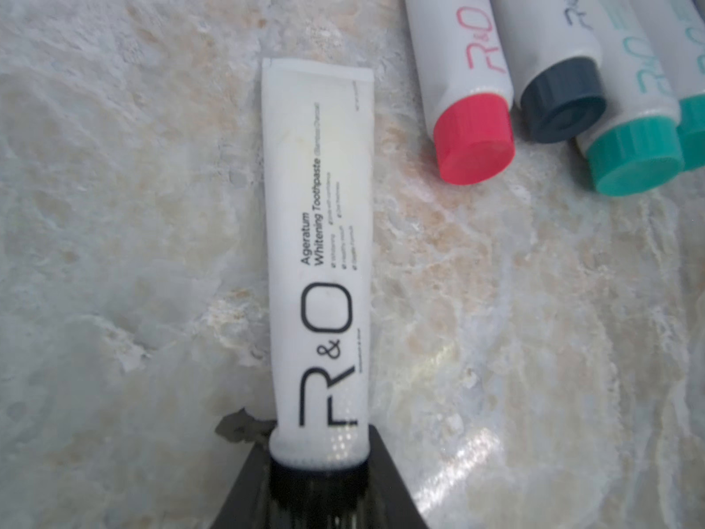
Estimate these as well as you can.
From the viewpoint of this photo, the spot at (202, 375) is 3.7 inches away.
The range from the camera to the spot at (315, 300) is 3.3 inches.
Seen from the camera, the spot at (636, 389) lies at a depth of 5.4 inches.
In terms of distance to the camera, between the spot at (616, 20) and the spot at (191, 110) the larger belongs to the spot at (616, 20).
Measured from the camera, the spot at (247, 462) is 2.9 inches away.
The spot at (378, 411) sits 4.2 inches from the camera.
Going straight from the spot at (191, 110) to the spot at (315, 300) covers 3.7 inches.
